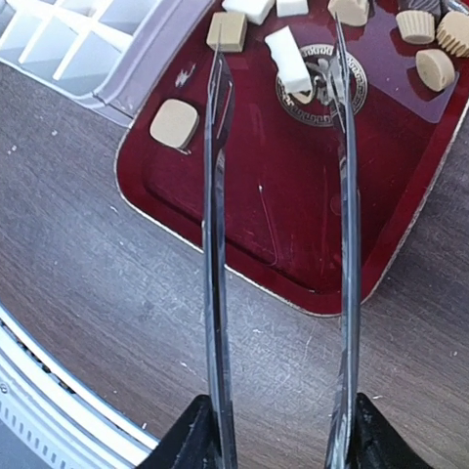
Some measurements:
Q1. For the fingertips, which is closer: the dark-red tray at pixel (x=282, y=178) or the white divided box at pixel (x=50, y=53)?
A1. It would be the dark-red tray.

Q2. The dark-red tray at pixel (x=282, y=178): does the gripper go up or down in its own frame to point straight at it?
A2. Shift up.

